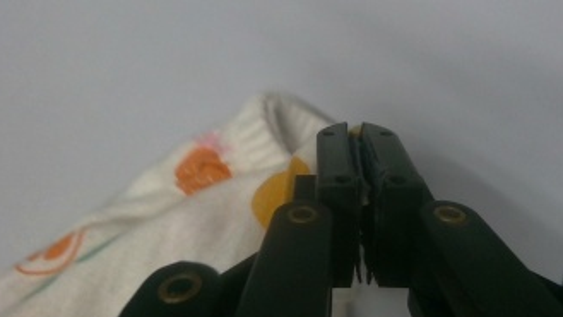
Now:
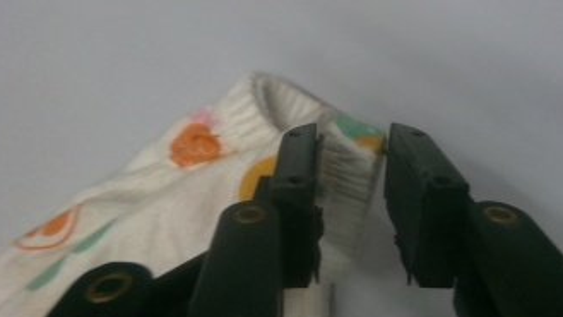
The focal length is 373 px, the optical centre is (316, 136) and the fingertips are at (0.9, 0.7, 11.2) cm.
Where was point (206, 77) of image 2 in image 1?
[211, 96]
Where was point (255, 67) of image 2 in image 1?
[264, 86]
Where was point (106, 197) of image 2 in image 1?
[110, 222]
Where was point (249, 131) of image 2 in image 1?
[262, 158]
